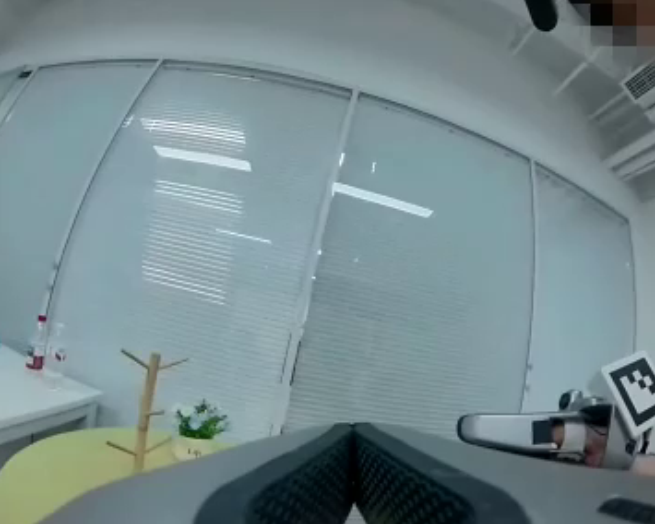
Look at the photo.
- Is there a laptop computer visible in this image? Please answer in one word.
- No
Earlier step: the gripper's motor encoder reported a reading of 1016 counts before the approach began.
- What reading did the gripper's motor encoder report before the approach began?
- 1016 counts
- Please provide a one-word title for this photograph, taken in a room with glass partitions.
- Office
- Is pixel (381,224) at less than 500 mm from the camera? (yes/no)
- No.
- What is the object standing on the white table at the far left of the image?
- A bottle with a red label
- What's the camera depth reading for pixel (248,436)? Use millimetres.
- Approx. 926 mm.
